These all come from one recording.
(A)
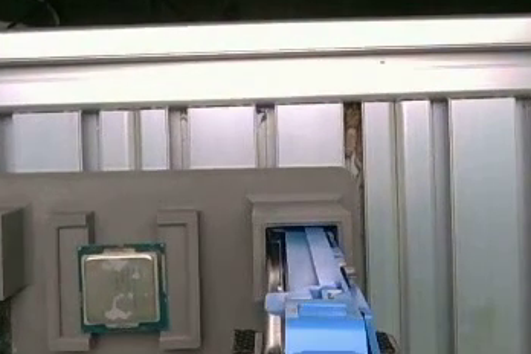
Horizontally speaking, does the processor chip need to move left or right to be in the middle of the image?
right
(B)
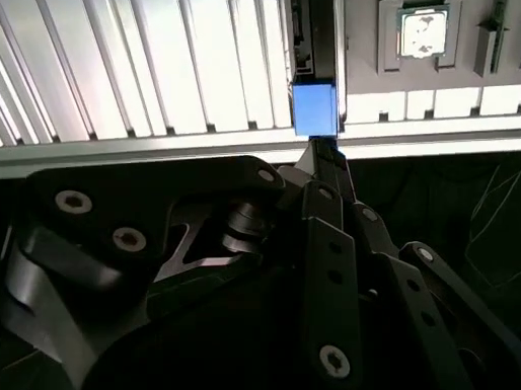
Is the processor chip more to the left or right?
right
